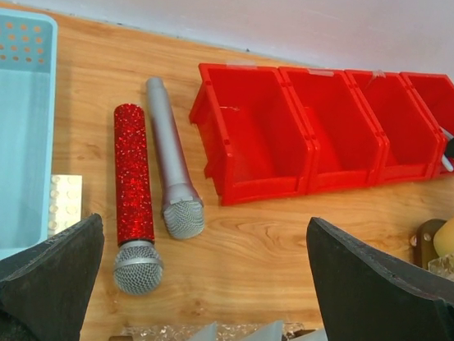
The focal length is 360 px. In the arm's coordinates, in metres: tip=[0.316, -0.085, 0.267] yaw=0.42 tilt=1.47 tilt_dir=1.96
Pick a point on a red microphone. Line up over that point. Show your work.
Red microphone: pixel (137, 272)
Where the gripper would land: (135, 332)
Error right in the image ≈ -0.009 m
Error up in the image ≈ 0.046 m
Image right, in the arm's axes = (cos(yaw), sin(yaw)) = (cos(0.42), sin(0.42)) = (0.913, 0.408)
Image up, in the arm's axes = (-sin(yaw), cos(yaw)) = (-0.408, 0.913)
Move = error right * image right + error up * image up = -0.009 * (0.913, 0.408) + 0.046 * (-0.408, 0.913) = (-0.027, 0.038) m
New position = tip + move = (0.316, -0.085) + (-0.027, 0.038) = (0.289, -0.047) m
Distance to move = sqrt((-0.027)^2 + 0.038^2) = 0.047 m
Lined up before the move (within 0.02 m)? 0.047 >= 0.02, so no
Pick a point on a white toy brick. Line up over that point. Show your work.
White toy brick: pixel (65, 183)
Where the gripper would land: (135, 332)
Error right in the image ≈ -0.090 m
Error up in the image ≈ 0.121 m
Image right, in the arm's axes = (cos(yaw), sin(yaw)) = (cos(0.42), sin(0.42)) = (0.913, 0.408)
Image up, in the arm's axes = (-sin(yaw), cos(yaw)) = (-0.408, 0.913)
Move = error right * image right + error up * image up = -0.090 * (0.913, 0.408) + 0.121 * (-0.408, 0.913) = (-0.132, 0.074) m
New position = tip + move = (0.316, -0.085) + (-0.132, 0.074) = (0.184, -0.011) m
Distance to move = sqrt((-0.132)^2 + 0.074^2) = 0.151 m
Lined up before the move (within 0.02 m)? 0.151 >= 0.02, so no
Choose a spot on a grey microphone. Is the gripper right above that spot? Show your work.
Grey microphone: pixel (183, 208)
Where the gripper would land: (135, 332)
Error right in the image ≈ 0.033 m
Error up in the image ≈ 0.122 m
Image right, in the arm's axes = (cos(yaw), sin(yaw)) = (cos(0.42), sin(0.42)) = (0.913, 0.408)
Image up, in the arm's axes = (-sin(yaw), cos(yaw)) = (-0.408, 0.913)
Move = error right * image right + error up * image up = 0.033 * (0.913, 0.408) + 0.122 * (-0.408, 0.913) = (-0.020, 0.125) m
New position = tip + move = (0.316, -0.085) + (-0.020, 0.125) = (0.296, 0.040) m
Distance to move = sqrt((-0.020)^2 + 0.125^2) = 0.127 m
Lined up (within 0.02 m)? 0.127 >= 0.02, so no
